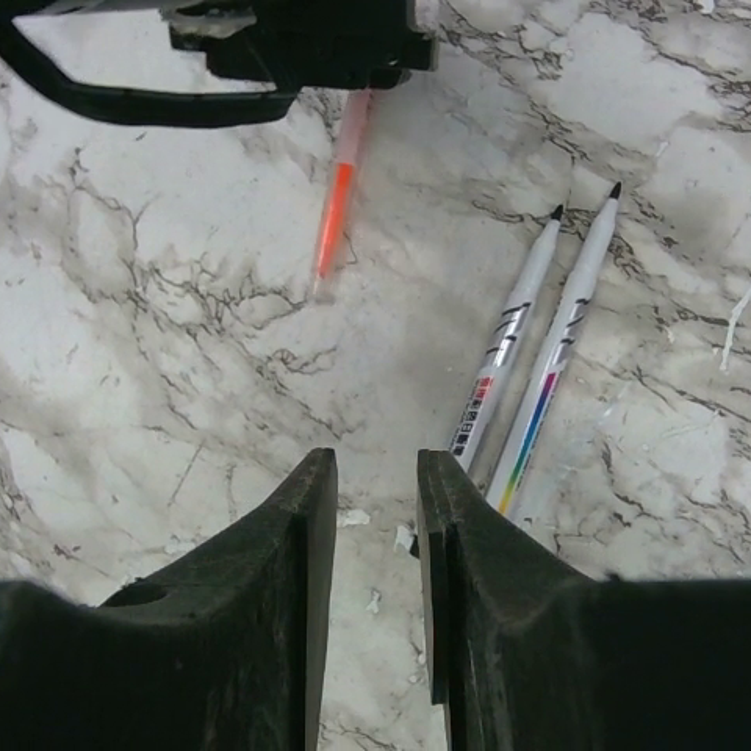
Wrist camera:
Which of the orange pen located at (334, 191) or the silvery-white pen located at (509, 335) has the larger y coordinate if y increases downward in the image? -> the silvery-white pen
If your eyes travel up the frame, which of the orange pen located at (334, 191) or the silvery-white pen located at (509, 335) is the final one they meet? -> the orange pen
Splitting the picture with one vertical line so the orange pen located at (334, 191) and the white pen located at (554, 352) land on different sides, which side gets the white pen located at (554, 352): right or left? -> right
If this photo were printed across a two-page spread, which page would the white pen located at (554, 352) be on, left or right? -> right
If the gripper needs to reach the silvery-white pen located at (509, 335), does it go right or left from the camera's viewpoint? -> right
